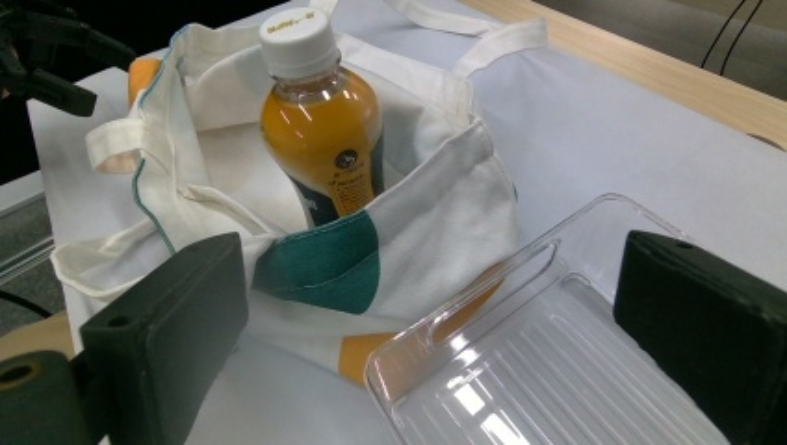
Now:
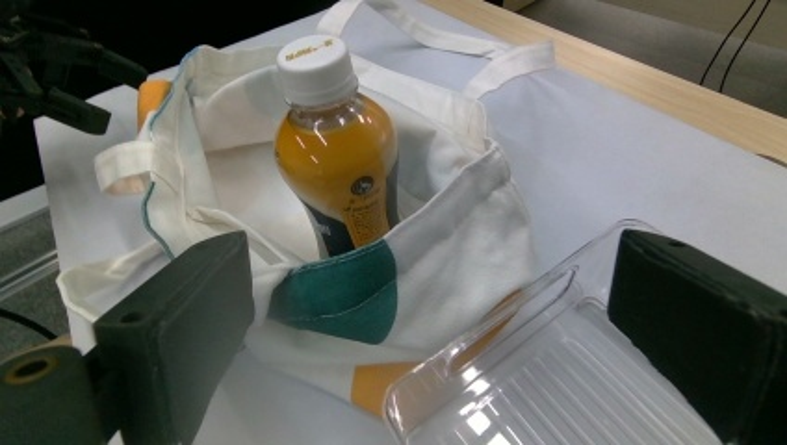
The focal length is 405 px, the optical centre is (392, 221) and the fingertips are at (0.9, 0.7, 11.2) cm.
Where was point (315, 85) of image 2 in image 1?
[297, 58]
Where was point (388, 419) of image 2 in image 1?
[373, 389]
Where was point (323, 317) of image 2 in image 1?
[307, 288]
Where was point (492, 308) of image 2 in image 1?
[474, 279]
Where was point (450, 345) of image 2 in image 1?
[431, 314]
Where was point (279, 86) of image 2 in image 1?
[265, 61]
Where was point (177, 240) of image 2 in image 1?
[167, 215]
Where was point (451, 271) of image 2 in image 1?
[434, 243]
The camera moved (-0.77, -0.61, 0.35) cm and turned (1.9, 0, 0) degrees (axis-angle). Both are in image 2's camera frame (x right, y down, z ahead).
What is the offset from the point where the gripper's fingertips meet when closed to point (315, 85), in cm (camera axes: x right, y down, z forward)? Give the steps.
In image 1: (297, 58)
Lens distortion: small
Without the rotation = (297, 58) rotated by (-1.9, 0, 0) degrees = (298, 73)
Shift in x = 298 - 315 = -17 px
Pixels from centre = 298 - 392 = -94 px
Depth = (focal length × move right - pixels from centre × move ahead) / shift = (405 × (-0.77) - (-94) × 0.35) / (-17) = (-311.85 - (-32.9)) / (-17) = -278.95 / (-17) = 16.4 cm
Right of the camera = (x - centre x) × depth / focal length = (315 - 392) × 16.4 / 405 = -3.1 cm
Down from the camera = (y - centre y) × depth / focal length = (85 - 221) × 16.4 / 405 = -5.5 cm
Offset = (right, down, depth) - fingertips = (-3.1, -5.5, 16.4) - (0.9, 0.7, 11.2) = (-4.0, -6.2, 5.2) cm
Between the fingers? no
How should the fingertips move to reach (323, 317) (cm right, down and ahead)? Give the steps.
In image 1: (307, 288)
Lens distortion: small
Without the rotation = (307, 288) rotated by (-1.9, 0, 0) degrees = (306, 302)
Shift in x = 306 - 323 = -17 px
Pixels from centre = 306 - 392 = -86 px
Depth = (focal length × move right - pixels from centre × move ahead) / shift = (405 × (-0.77) - (-86) × 0.35) / (-17) = (-311.85 - (-30.1)) / (-17) = -281.75 / (-17) = 16.6 cm
Right of the camera = (x - centre x) × depth / focal length = (323 - 392) × 16.6 / 405 = -2.8 cm
Down from the camera = (y - centre y) × depth / focal length = (317 - 221) × 16.6 / 405 = 3.9 cm
Offset = (right, down, depth) - fingertips = (-2.8, 3.9, 16.6) - (0.9, 0.7, 11.2) = (-3.7, 3.2, 5.4) cm
Between the fingers? no
